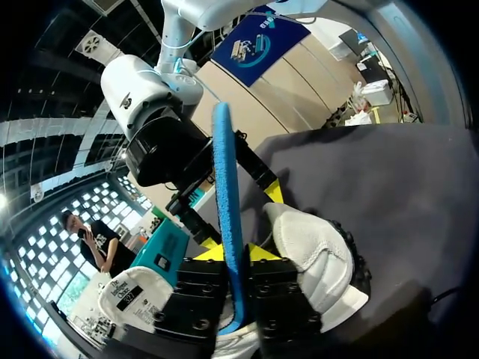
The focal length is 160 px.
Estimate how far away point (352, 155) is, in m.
0.227
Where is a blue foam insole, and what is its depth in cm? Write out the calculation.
Position in the image: (223, 136)
Edge pixels: (218, 218), (239, 218)
Size in the image = 239 - 218 = 21 px
Physical size ≈ 1.2 cm
Distance = focal length · physical size / size in the image = 160 · 1.2 / 21 = 9.1 cm
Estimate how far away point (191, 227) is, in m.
0.189
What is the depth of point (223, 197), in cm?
8.3
